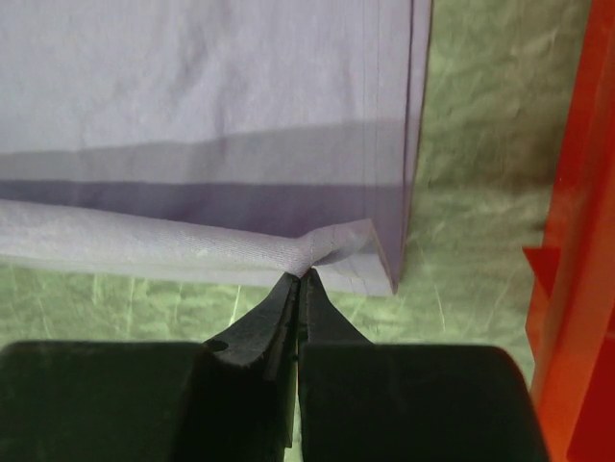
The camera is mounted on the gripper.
> Depth check: which is nearer the camera, the spot at (173, 218) or the spot at (252, 119)?
The spot at (252, 119)
> how about the spot at (140, 295), is it farther than 20 inches from the camera
(yes/no)
No
> What's the difference between how far the spot at (142, 333) is and how far the spot at (576, 131) is from the camera?
5.4 inches
> Quick one: the spot at (331, 133) nearer the lens than the spot at (243, 413)? (yes/no)
No
> Tell me the distance between the spot at (140, 295) and the spot at (142, 333).
1.5 inches
